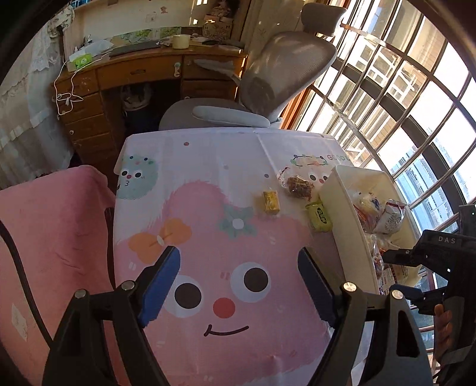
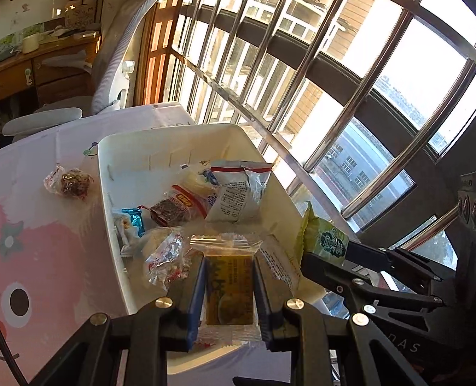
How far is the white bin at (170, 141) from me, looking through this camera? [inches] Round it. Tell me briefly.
Somewhere near 14 in.

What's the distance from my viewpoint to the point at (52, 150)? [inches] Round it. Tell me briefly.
Its depth is about 13 in.

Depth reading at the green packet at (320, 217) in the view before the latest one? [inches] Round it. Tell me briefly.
Roughly 14 in from the viewpoint.

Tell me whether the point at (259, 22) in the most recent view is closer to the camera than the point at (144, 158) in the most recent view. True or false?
False

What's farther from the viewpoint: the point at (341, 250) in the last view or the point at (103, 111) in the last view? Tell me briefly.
That would be the point at (103, 111) in the last view.

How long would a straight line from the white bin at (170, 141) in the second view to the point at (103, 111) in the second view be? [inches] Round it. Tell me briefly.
Just about 14 in.

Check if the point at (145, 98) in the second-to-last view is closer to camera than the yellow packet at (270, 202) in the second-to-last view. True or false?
False

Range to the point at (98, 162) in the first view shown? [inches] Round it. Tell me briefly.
About 42 in from the camera.

